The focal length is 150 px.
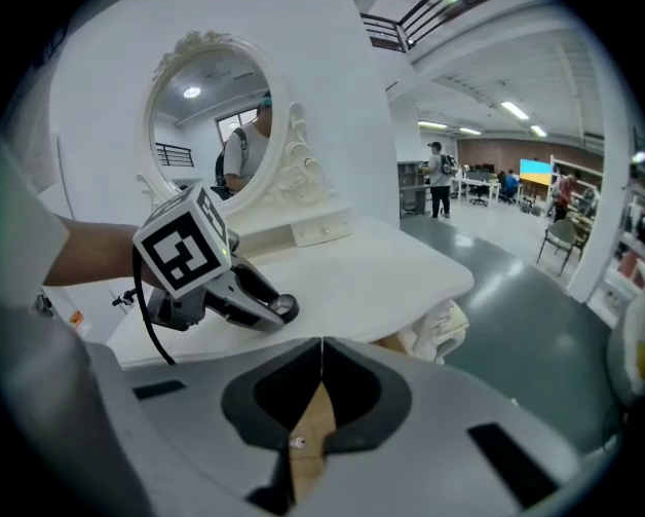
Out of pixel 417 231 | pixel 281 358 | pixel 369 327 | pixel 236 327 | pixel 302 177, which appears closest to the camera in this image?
pixel 281 358

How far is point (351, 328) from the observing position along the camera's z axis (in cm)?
18.6

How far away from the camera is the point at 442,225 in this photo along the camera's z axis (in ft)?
7.96

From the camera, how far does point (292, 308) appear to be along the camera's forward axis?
219 mm

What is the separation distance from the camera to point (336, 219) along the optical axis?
0.41 metres

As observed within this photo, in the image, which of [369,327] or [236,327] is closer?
[369,327]

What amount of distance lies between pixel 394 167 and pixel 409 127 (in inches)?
149.17

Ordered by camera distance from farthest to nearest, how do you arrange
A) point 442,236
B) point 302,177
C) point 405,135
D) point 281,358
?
point 405,135
point 442,236
point 302,177
point 281,358

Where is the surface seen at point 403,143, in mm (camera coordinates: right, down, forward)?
(1817, -2620, 2796)

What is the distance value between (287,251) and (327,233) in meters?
0.13

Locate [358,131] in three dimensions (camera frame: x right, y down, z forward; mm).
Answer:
(127, -450, 448)

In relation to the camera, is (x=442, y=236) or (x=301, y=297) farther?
(x=442, y=236)

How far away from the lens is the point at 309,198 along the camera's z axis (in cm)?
48.8

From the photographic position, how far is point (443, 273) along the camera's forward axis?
23.0 cm

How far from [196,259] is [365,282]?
0.779 feet

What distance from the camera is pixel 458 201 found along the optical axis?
345.3 cm

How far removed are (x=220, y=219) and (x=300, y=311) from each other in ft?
0.55

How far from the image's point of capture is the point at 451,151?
10.165 ft

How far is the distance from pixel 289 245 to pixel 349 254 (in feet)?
0.70

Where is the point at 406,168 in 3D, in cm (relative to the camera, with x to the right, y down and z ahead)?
(188.7, -205.5, 295.7)

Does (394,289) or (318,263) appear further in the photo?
(318,263)

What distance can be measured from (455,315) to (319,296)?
597 mm

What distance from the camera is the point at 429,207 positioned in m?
3.08
